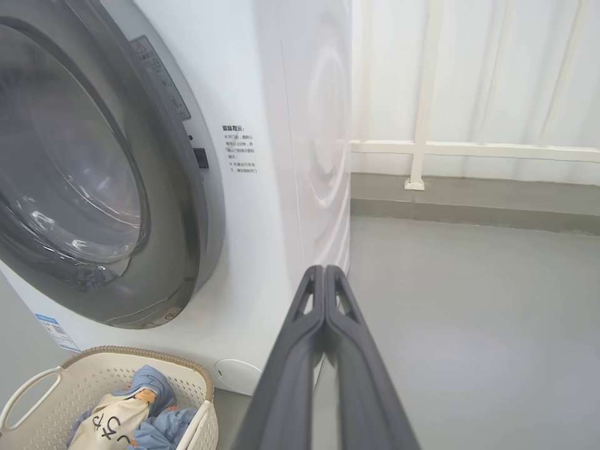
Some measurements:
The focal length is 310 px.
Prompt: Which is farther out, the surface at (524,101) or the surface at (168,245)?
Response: The surface at (524,101).

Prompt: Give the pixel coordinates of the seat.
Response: I can't see the seat here.

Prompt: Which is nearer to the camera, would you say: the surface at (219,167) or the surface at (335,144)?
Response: The surface at (219,167).

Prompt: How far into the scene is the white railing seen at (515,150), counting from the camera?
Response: 105.3 centimeters.

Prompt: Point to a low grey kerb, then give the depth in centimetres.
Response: (540,210), 98.8 centimeters

